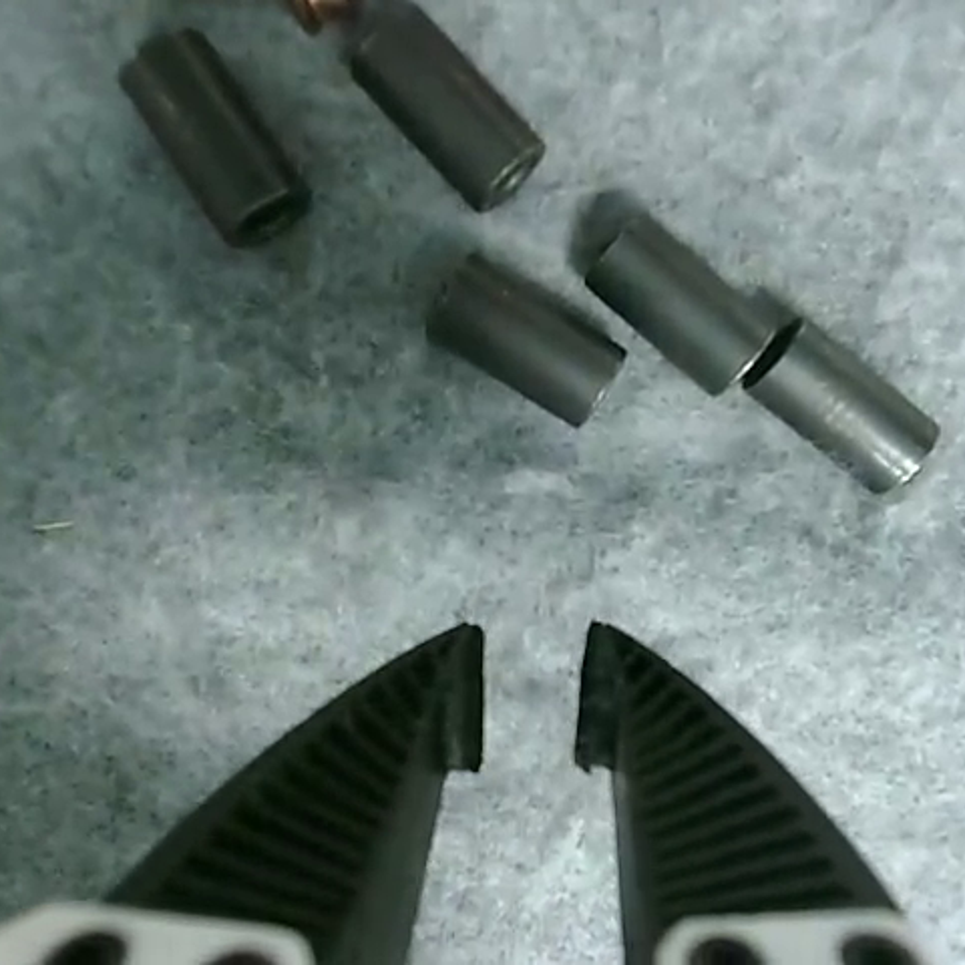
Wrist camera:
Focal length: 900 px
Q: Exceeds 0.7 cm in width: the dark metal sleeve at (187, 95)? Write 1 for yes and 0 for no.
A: 1
